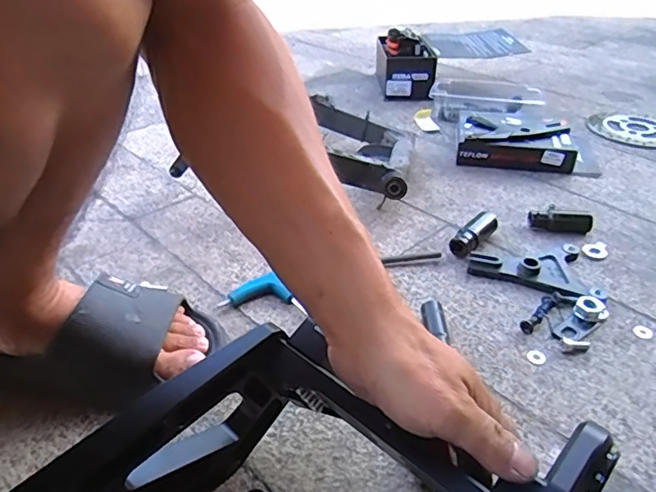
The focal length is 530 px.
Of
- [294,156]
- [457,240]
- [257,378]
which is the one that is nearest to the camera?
[294,156]

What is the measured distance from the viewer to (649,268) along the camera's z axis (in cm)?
60.4

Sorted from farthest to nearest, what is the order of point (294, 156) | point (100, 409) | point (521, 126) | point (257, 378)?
point (521, 126)
point (100, 409)
point (257, 378)
point (294, 156)

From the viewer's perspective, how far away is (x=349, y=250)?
29.0 centimetres

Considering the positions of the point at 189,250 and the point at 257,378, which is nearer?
the point at 257,378

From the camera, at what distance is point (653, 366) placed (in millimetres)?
487

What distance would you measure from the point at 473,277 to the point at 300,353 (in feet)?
0.98

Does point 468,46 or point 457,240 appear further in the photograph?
point 468,46

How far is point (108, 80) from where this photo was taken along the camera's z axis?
0.28 m

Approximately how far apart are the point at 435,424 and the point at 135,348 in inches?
11.33

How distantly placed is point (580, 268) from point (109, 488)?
1.711 feet

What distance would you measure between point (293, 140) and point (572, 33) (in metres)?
1.50

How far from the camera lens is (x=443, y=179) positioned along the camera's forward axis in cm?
79.2

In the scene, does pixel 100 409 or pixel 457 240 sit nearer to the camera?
pixel 100 409

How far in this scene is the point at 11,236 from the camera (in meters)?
0.35

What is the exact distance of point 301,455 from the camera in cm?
42.3

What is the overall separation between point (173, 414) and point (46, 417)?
0.19 metres

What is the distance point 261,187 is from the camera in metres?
0.30

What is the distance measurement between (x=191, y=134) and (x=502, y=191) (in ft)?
1.82

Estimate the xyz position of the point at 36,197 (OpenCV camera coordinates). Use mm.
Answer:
(-176, -29, 326)

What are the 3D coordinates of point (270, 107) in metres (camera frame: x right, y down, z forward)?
(-0.032, -0.078, 0.297)

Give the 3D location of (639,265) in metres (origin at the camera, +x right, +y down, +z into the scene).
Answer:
(0.365, 0.022, 0.612)

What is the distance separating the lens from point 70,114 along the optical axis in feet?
0.92
